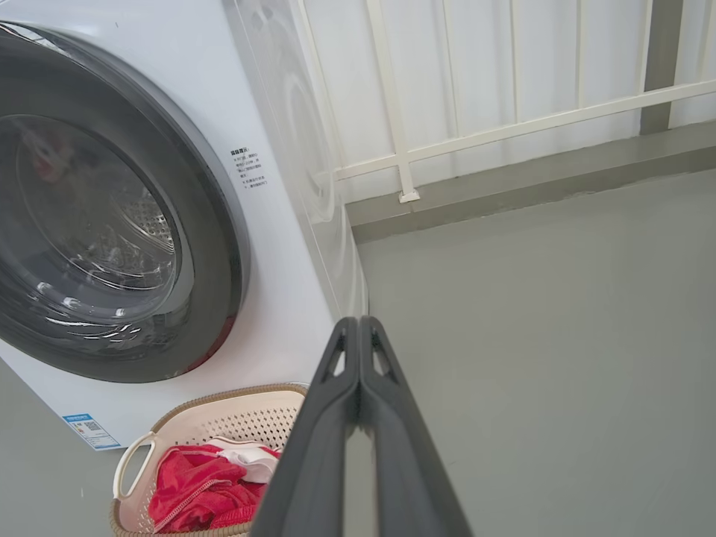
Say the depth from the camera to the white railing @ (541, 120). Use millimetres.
The depth is 1287 mm.
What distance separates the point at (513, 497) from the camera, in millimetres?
The camera is 494 mm from the point at (513, 497).
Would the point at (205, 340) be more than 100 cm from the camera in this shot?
Nope.
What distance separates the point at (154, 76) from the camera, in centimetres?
The point at (154, 76) sits about 39.7 cm away.
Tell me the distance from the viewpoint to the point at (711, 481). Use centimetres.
The point at (711, 481) sits about 45.0 cm away.
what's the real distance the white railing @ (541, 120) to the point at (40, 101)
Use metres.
That's roughly 1.352 m.
